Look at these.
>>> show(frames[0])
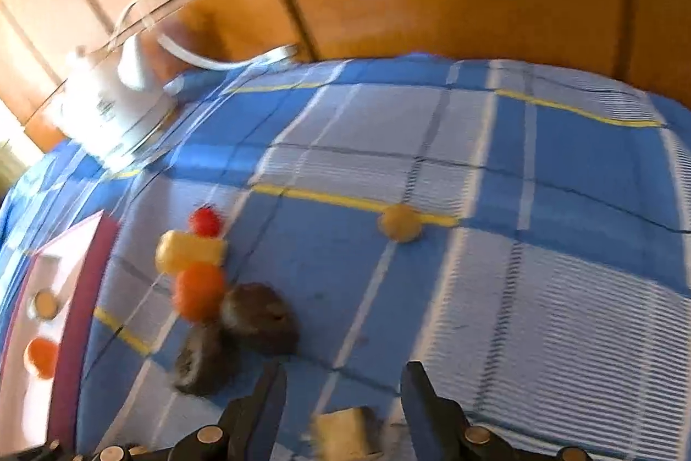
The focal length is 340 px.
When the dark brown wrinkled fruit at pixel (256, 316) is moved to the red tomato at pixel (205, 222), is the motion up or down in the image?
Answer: up
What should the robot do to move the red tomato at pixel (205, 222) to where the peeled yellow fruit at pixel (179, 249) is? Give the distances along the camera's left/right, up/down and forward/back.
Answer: left: 4 millimeters; down: 24 millimeters; back: 33 millimeters
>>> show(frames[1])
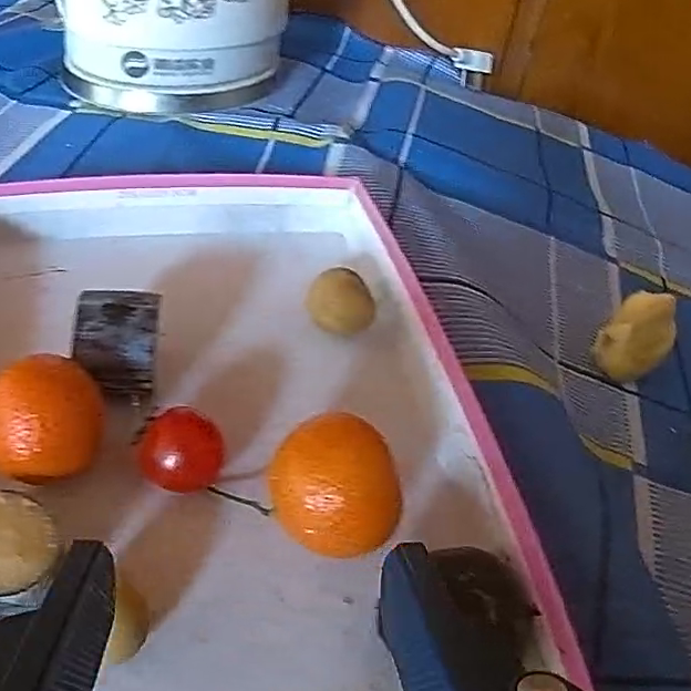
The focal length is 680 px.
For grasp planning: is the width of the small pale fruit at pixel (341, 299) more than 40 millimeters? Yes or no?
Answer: no
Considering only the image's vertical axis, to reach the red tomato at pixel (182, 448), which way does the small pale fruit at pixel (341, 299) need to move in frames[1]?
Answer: down
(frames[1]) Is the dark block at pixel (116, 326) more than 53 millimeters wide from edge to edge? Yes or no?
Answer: no
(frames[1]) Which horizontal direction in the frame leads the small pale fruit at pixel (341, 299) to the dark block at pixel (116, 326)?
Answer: left
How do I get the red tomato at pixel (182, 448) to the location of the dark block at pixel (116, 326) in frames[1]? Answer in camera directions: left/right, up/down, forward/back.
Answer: left: 22 millimeters; up: 37 millimeters; forward: 16 millimeters
